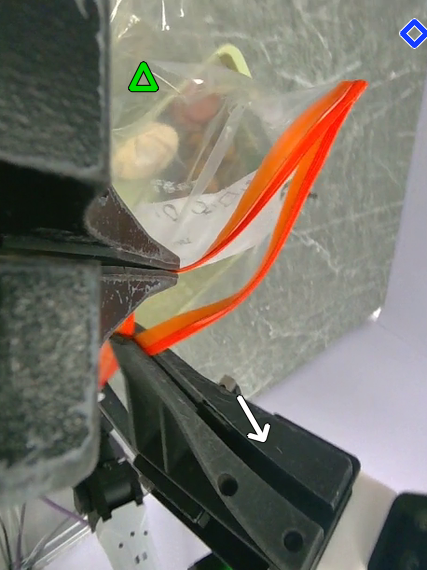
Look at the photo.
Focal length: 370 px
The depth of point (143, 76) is 38 centimeters.
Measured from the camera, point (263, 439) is 16 centimeters away.
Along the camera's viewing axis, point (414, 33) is 56 centimeters out.
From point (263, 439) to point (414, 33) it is 67 centimeters.
